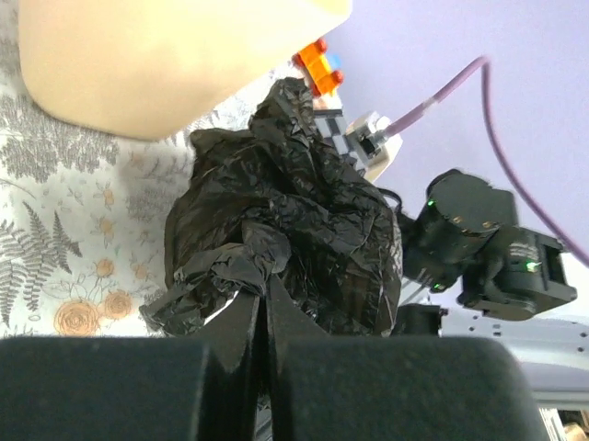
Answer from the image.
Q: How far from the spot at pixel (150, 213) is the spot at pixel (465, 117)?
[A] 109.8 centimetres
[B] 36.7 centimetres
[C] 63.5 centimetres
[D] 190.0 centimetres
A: [C] 63.5 centimetres
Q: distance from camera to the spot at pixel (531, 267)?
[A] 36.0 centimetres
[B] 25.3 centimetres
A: [A] 36.0 centimetres
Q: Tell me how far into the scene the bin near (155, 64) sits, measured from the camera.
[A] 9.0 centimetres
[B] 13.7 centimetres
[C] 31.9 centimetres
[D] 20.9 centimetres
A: [C] 31.9 centimetres
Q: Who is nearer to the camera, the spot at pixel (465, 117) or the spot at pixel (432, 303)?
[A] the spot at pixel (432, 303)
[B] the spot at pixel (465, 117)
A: [A] the spot at pixel (432, 303)
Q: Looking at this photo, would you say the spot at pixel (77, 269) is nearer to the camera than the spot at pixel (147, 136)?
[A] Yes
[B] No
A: [A] Yes
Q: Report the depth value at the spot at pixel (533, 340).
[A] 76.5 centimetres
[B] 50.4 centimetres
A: [B] 50.4 centimetres
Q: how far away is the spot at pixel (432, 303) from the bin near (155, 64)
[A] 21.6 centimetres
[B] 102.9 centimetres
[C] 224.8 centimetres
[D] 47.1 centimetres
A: [D] 47.1 centimetres
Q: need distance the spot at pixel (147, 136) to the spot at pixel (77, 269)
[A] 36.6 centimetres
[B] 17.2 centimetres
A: [B] 17.2 centimetres
